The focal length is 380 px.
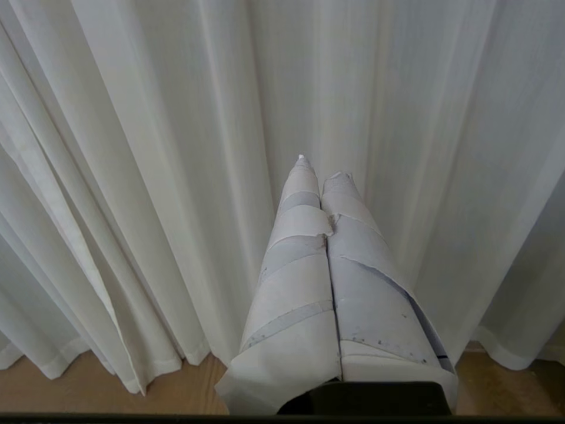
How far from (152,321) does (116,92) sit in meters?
0.67

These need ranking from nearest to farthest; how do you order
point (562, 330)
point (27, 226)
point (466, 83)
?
point (466, 83) < point (27, 226) < point (562, 330)

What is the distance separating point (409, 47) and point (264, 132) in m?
0.27

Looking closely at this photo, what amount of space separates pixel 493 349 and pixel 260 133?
1000mm

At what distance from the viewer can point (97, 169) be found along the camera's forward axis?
717 millimetres

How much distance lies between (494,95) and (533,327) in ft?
2.34

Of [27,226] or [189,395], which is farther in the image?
[189,395]

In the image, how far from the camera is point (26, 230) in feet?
2.51

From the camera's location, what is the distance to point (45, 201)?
2.420ft

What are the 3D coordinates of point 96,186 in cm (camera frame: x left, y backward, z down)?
(36.8, -76.5, -5.0)

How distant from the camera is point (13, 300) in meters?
1.04

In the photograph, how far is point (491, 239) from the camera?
2.628 feet

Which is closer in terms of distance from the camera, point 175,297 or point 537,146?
point 537,146

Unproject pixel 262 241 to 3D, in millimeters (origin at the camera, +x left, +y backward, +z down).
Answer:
(41, -829, 65)

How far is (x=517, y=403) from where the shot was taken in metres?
1.10

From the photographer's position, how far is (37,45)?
567 mm

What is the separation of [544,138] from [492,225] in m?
0.21

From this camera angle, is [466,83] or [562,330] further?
[562,330]

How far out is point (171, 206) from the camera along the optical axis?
2.556 ft

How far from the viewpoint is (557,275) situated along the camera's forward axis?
2.863ft

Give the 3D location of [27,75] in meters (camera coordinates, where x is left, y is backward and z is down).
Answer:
(0.397, -0.602, -0.212)

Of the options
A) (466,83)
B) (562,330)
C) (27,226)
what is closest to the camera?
(466,83)

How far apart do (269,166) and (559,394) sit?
1.12 m
